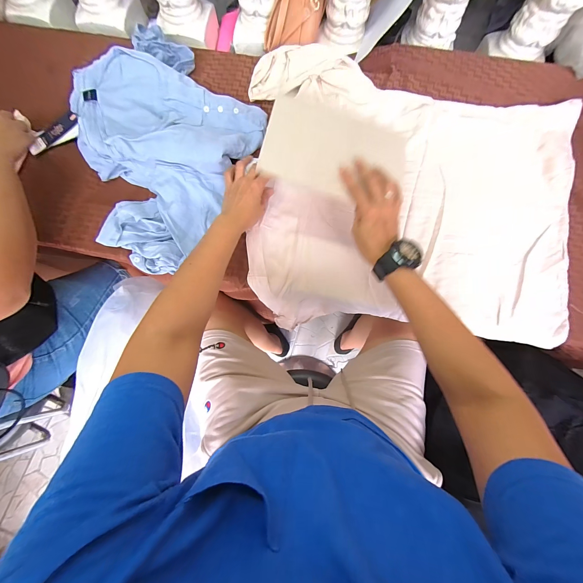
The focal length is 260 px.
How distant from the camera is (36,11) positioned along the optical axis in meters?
0.66

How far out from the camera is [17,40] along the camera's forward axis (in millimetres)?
577

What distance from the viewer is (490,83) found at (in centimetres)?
56.1

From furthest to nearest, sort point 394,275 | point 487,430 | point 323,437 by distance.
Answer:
point 394,275, point 323,437, point 487,430

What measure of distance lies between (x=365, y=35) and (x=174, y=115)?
0.50m

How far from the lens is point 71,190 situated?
1.700 feet

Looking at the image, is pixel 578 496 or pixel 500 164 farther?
pixel 500 164

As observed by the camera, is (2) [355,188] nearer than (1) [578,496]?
No

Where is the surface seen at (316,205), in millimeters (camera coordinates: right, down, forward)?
(51, -178, 526)

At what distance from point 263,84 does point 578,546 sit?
799 millimetres

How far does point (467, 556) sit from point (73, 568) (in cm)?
26.6

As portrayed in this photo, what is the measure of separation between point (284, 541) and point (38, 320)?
2.081 ft

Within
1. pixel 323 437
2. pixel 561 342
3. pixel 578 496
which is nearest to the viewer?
pixel 578 496

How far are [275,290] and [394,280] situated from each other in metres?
0.22

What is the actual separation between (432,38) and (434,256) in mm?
515

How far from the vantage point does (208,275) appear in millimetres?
358

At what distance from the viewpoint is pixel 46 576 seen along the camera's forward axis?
5.52 inches

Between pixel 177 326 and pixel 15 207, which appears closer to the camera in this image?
pixel 177 326

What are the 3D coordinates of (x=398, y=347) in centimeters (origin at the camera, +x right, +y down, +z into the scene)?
(22.9, 12.0, 54.9)

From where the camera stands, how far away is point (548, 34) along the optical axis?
543mm

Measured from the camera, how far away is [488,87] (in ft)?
1.85

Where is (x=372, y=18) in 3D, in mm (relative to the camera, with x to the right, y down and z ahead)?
(193, -649, 608)

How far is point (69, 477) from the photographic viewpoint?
0.18m
